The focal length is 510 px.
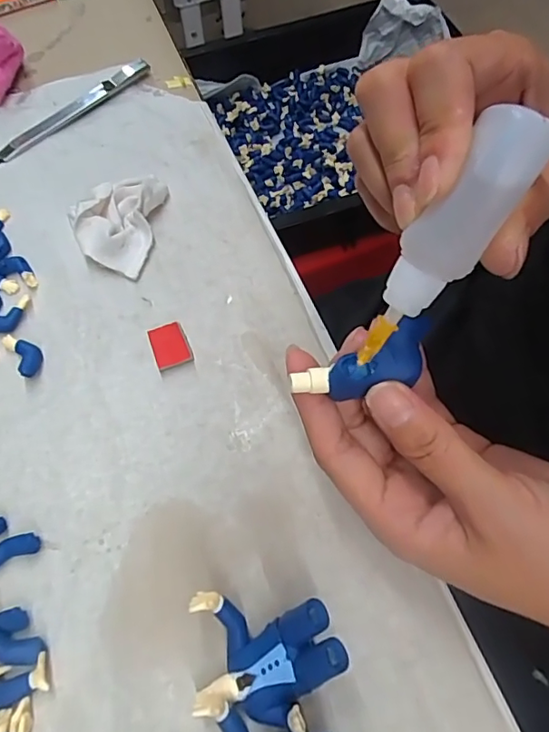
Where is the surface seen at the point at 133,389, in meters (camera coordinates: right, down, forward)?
(-0.070, 0.011, 0.256)

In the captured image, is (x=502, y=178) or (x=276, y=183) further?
(x=276, y=183)

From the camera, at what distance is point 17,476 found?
0.24 m

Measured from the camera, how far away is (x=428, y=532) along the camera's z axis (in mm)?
188

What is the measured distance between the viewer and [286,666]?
0.20 meters

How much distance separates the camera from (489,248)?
0.490 ft

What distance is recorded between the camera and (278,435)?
249mm

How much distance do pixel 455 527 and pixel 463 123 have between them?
130mm

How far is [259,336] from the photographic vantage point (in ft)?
0.87

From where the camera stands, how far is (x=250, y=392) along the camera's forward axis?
0.26 m

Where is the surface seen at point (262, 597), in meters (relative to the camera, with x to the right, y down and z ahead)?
(-0.006, 0.092, 0.225)

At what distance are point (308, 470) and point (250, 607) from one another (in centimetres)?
5.9

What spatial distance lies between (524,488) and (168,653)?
0.15 m

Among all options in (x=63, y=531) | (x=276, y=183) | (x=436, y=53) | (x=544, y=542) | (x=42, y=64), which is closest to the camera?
(x=436, y=53)

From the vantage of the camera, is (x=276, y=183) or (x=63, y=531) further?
(x=276, y=183)

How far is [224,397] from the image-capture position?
255 millimetres

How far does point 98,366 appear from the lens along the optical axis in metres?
0.26

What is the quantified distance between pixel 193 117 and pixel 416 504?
0.28m

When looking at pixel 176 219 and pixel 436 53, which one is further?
pixel 176 219

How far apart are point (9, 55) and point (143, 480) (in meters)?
0.32

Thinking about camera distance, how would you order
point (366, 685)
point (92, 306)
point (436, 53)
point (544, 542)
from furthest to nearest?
point (92, 306) > point (366, 685) > point (544, 542) > point (436, 53)

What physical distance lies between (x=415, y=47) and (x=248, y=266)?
56.6 centimetres

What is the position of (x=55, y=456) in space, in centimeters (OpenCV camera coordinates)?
(-10.4, 4.2, 24.6)
